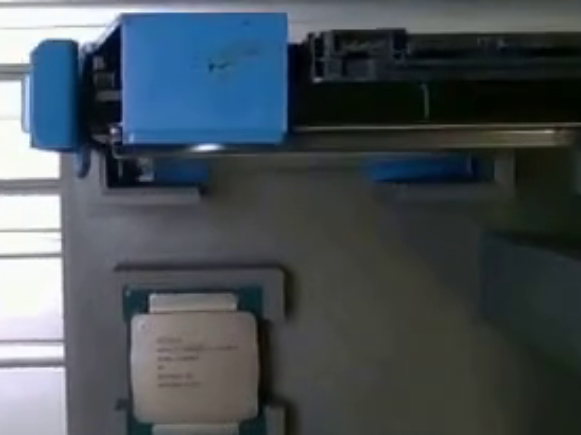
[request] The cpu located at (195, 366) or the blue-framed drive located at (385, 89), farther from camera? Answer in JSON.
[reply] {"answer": "cpu"}
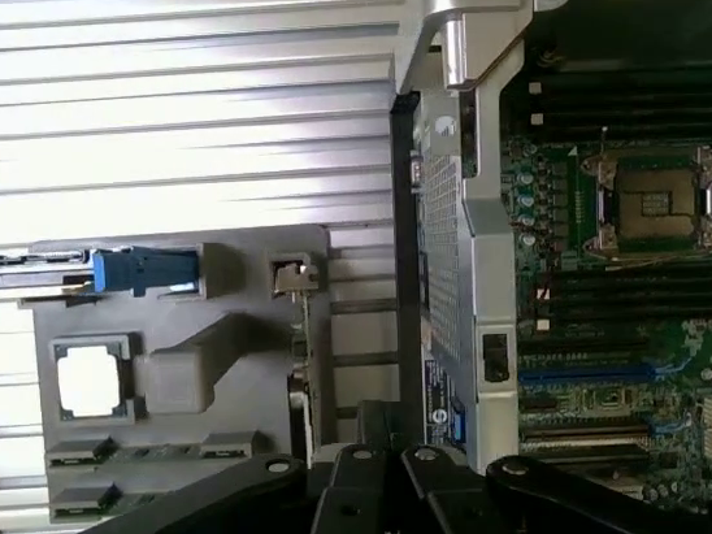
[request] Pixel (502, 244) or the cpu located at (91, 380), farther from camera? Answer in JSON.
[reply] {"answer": "cpu located at (91, 380)"}
